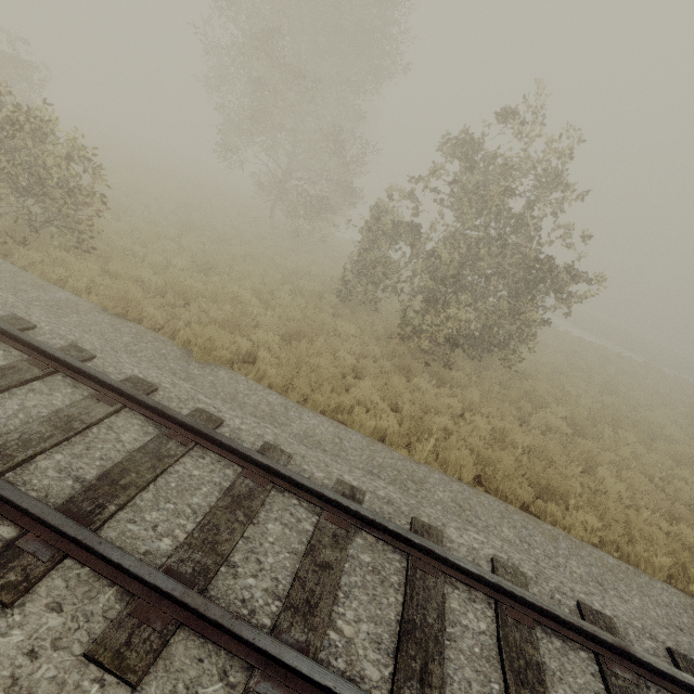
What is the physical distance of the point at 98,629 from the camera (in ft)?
7.95

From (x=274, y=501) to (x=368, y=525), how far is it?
1.08 metres

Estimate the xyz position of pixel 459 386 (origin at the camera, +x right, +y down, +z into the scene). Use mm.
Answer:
(3138, 1107, 9703)

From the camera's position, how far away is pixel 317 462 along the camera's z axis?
461 cm

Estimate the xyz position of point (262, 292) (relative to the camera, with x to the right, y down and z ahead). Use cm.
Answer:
(-258, -168, 1066)

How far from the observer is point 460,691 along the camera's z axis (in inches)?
113

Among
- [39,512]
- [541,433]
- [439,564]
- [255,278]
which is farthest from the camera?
[255,278]

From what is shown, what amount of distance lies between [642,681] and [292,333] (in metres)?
7.61

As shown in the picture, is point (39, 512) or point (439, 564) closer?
point (39, 512)

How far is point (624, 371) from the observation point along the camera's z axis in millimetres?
19031

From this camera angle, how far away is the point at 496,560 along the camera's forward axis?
4133mm

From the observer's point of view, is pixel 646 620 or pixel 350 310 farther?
pixel 350 310

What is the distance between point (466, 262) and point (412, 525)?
8.35m

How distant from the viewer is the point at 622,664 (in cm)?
350

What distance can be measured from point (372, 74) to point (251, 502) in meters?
21.0

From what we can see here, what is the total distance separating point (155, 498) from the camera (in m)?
3.40

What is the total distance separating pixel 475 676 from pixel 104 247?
1089 centimetres

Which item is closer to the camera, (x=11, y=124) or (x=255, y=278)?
(x=11, y=124)

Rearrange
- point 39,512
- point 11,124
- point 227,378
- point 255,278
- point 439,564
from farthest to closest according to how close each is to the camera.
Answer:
point 255,278, point 11,124, point 227,378, point 439,564, point 39,512

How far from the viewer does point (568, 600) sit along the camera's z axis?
4055mm

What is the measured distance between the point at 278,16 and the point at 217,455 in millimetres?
19482

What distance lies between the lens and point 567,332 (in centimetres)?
2570

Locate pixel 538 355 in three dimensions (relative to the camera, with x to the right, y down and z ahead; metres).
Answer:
(8.84, 0.38, 16.03)
